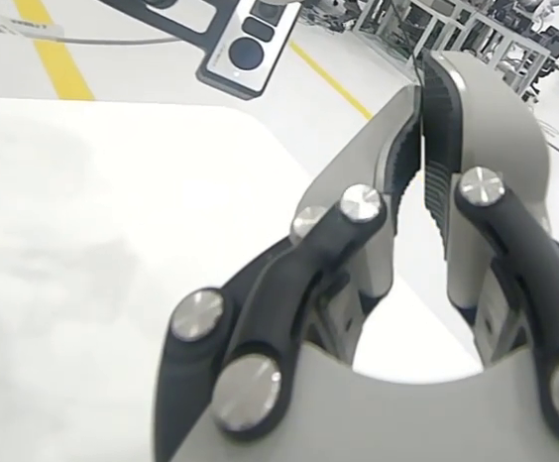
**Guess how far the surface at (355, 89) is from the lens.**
Approx. 280.9 centimeters.

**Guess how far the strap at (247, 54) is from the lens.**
Approx. 24.5 centimeters.

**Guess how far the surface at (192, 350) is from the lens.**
Approx. 7.9 centimeters.

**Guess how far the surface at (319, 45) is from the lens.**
Approx. 321.5 centimeters.

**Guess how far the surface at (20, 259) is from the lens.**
Approx. 38.0 centimeters.

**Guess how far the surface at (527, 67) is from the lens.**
Approx. 353.5 centimeters.

